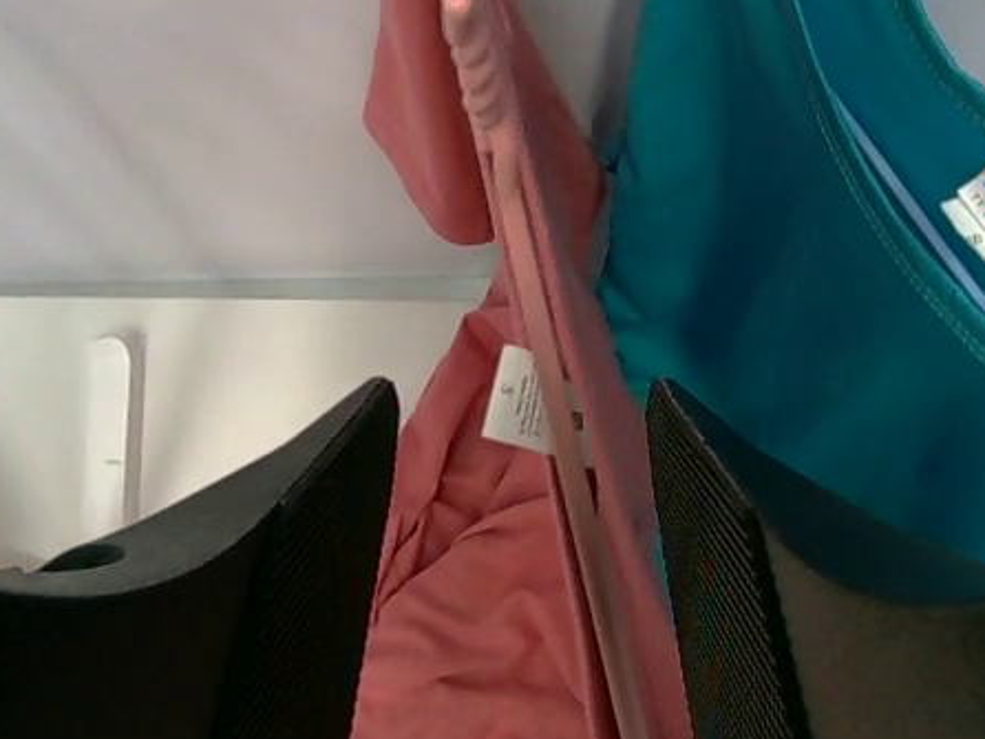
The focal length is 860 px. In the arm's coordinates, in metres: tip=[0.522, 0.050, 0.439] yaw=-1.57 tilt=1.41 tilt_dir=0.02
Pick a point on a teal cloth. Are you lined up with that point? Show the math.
Teal cloth: at (769, 279)
Spot straight below the gripper: (579, 643)
Gap right in the picture ≈ 0.089 m
Gap up in the picture ≈ 0.122 m
Picture right, in the arm's axes = (cos(yaw), sin(yaw)) = (cos(-1.57), sin(-1.57)) = (0.001, -1.000)
Picture up, in the arm's axes = (-sin(yaw), cos(yaw)) = (1.000, 0.001)
Move = gap right × picture right + gap up × picture up = 0.089 × (0.001, -1.000) + 0.122 × (1.000, 0.001) = (0.122, -0.089) m
Goal = tip + move = (0.522, 0.050) + (0.122, -0.089) = (0.644, -0.039) m
Distance to move = √(0.122² + (-0.089)²) = 0.151 m
Lined up (within 0.02 m)? 0.151 ≥ 0.02, so no
